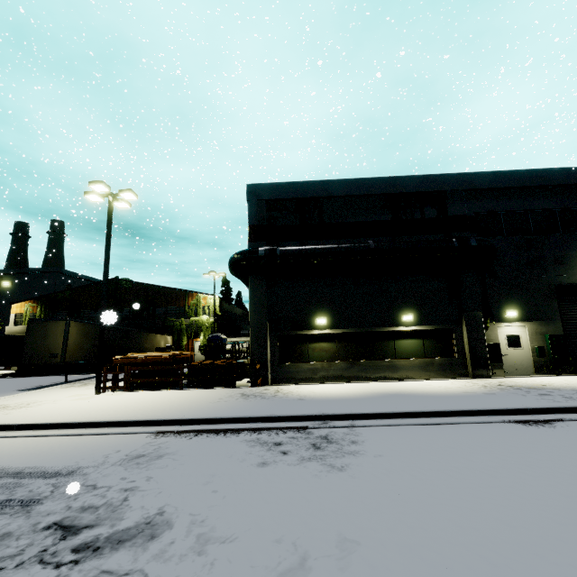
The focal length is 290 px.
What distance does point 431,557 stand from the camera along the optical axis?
3.22 m

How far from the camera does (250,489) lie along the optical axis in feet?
15.8

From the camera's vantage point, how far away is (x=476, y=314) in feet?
48.5

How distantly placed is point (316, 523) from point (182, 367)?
11214mm

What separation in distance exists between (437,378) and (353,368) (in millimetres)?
4202

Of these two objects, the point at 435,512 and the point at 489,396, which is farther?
the point at 489,396

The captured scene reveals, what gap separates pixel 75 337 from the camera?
18297mm

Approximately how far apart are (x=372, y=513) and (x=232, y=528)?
195 centimetres

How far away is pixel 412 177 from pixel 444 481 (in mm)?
15311

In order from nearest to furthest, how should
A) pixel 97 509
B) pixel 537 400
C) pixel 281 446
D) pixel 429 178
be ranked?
pixel 97 509, pixel 281 446, pixel 537 400, pixel 429 178

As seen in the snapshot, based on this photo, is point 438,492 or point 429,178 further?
point 429,178

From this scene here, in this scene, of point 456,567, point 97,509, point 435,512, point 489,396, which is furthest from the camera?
point 489,396

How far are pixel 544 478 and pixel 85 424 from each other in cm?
1098

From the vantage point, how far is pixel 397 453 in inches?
238

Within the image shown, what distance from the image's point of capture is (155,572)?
3168mm

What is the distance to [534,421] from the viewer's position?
7.79 metres

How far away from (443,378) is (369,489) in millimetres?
11816

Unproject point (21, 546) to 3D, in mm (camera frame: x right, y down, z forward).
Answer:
(-3390, 3275, 3658)

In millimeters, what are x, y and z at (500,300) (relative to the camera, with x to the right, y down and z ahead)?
(11085, 635, 15062)

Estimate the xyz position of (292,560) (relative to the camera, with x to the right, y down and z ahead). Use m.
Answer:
(0.05, 3.08, 3.27)

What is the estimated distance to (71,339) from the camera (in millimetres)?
18000

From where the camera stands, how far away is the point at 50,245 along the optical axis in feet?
191

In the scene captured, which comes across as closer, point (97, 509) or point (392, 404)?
point (97, 509)
